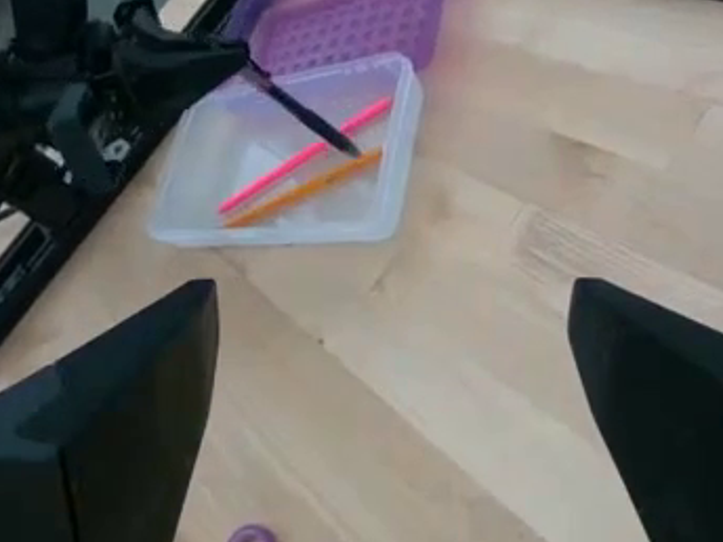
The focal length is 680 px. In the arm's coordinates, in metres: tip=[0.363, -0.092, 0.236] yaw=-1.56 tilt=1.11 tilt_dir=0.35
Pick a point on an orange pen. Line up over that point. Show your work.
Orange pen: at (354, 164)
Going straight down, the gripper lands at: (697, 539)
Offset right in the image ≈ -0.147 m
Offset up in the image ≈ 0.250 m
Image right, in the arm's axes = (cos(yaw), sin(yaw)) = (cos(-1.56), sin(-1.56)) = (0.011, -1.000)
Image up, in the arm's axes = (-sin(yaw), cos(yaw)) = (1.000, 0.011)
Move = offset right · image right + offset up · image up = -0.147 · (0.011, -1.000) + 0.250 · (1.000, 0.011) = (0.248, 0.150) m
Goal = tip + move = (0.363, -0.092) + (0.248, 0.150) = (0.611, 0.058) m
Length of the move = √(0.248² + 0.150²) = 0.290 m
Already lined up (within 0.02 m)? 0.290 ≥ 0.02, so no
